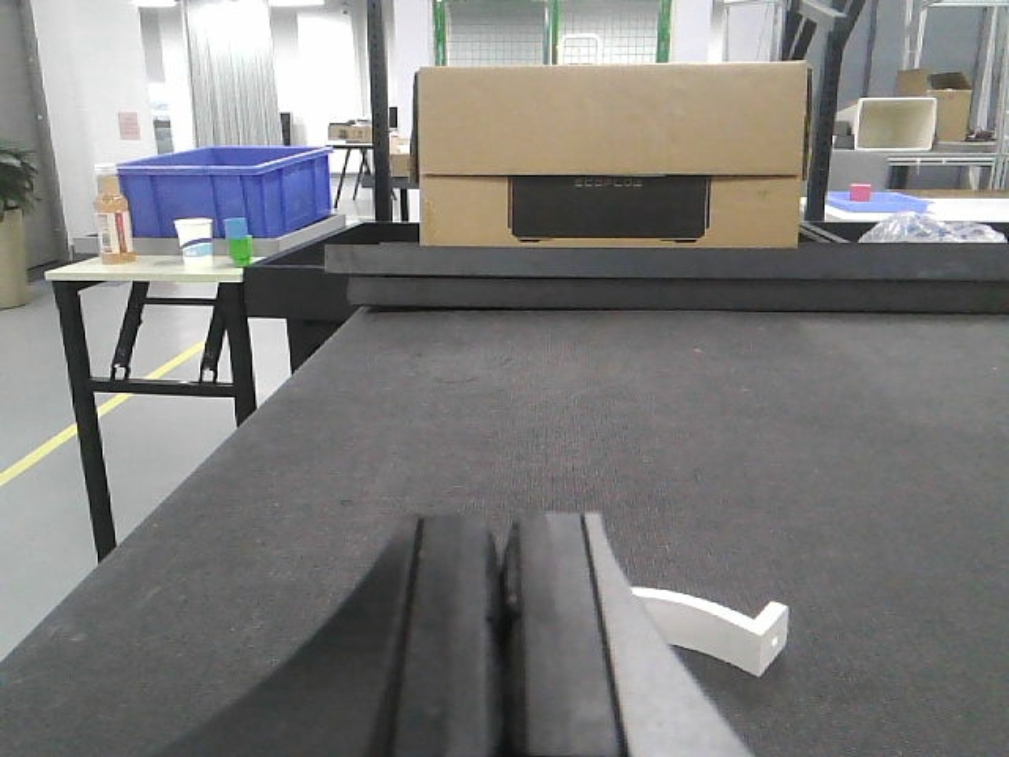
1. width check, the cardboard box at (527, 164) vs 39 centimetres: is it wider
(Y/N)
N
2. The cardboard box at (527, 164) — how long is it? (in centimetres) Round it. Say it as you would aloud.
forty-seven centimetres
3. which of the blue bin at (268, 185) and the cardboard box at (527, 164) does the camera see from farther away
the blue bin
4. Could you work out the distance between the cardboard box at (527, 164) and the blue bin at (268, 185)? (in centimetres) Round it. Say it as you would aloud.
sixty-eight centimetres
